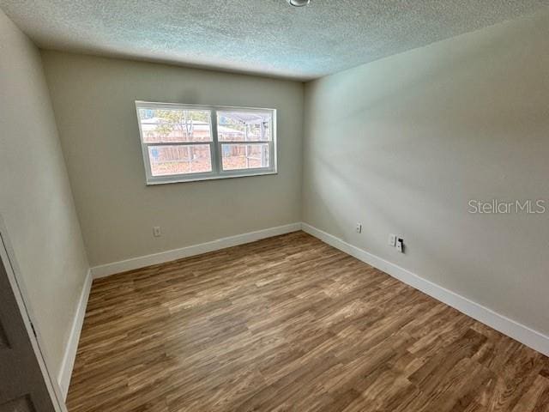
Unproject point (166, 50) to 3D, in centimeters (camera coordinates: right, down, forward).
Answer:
(-96, -139, 221)

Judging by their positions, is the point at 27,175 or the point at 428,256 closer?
the point at 27,175

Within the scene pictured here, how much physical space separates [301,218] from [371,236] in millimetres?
1378

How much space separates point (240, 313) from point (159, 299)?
2.77 feet

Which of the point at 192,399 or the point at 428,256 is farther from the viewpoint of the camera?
the point at 428,256

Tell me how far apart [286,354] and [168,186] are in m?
2.21

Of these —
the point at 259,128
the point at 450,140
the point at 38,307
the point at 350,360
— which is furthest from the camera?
the point at 259,128

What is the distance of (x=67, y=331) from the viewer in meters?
1.75

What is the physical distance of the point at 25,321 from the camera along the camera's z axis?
0.80 metres

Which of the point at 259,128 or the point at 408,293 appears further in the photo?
the point at 259,128

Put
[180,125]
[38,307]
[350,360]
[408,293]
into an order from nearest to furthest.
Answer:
1. [38,307]
2. [350,360]
3. [408,293]
4. [180,125]

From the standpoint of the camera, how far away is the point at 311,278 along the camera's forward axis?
2.72 meters

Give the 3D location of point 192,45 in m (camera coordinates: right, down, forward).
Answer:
(-0.70, -1.36, 2.11)

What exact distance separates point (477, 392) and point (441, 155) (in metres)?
1.71

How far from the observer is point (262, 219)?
374cm

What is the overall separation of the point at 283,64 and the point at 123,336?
293 cm

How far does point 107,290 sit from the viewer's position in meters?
2.54

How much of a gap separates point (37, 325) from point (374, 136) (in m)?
2.91

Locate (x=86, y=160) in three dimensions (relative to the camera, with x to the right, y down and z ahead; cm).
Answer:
(-189, -46, 249)

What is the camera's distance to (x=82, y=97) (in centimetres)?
237

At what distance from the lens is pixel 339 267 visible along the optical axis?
2945 mm

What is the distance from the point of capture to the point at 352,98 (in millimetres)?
2893

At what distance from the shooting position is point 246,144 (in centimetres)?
343
